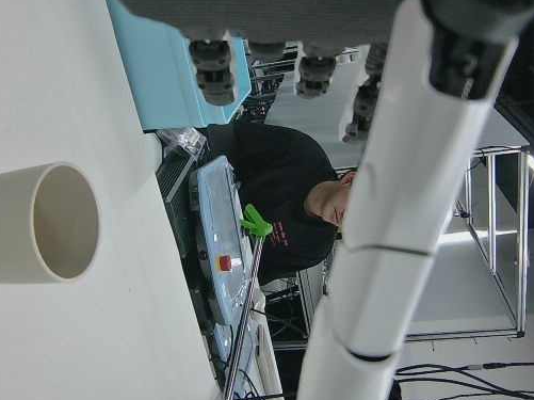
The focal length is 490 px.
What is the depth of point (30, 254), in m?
0.286
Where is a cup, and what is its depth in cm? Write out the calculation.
Pixel: (20, 225)
Opposite edges: (9, 172), (12, 283)
Size in pixels = sqrt((12 - 9)^2 + (283 - 172)^2) = 111 px
Physical size: about 6.9 cm
Depth = focal length * physical size / size in pixels = 490 * 6.9 / 111 = 30.5 cm
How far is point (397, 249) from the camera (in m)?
0.089
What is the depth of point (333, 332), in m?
0.103
